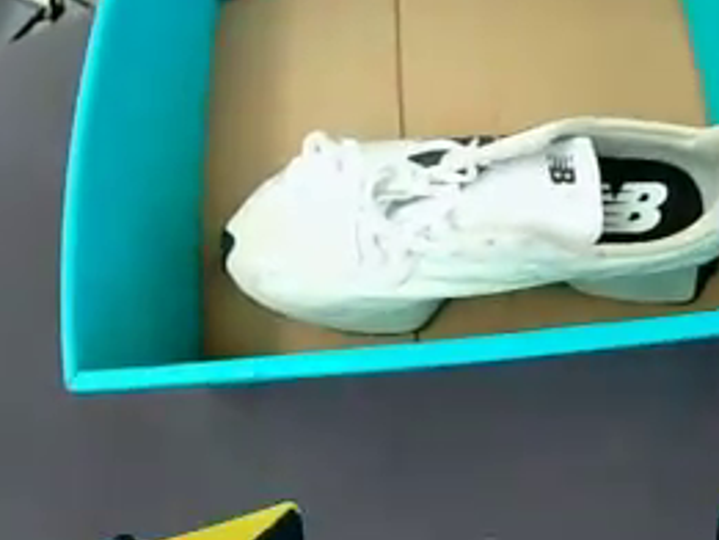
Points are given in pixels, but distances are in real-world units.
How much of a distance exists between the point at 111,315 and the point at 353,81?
0.722 feet

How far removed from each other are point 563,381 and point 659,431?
2.75 inches

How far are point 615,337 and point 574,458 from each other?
0.506 feet

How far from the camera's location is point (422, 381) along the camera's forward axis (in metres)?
0.349

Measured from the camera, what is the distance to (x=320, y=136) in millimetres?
307

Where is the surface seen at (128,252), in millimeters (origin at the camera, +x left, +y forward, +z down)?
(130, 305, -11)

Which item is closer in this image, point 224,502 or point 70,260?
point 70,260

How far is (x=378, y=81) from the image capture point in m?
0.383

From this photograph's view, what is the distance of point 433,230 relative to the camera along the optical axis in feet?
0.874

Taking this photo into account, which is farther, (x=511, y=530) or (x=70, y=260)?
(x=511, y=530)

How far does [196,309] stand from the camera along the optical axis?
38.0 centimetres

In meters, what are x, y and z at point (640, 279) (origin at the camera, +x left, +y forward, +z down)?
(-0.155, 0.295, 0.004)

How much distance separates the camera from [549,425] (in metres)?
0.328

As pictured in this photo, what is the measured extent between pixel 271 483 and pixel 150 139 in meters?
0.227

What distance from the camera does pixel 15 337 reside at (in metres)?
0.428

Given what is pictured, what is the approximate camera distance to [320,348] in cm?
36.3

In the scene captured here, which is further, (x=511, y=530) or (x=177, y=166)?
(x=177, y=166)

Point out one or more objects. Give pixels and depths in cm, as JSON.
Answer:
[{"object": "white shoe", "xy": [475, 219], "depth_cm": 25.9}]
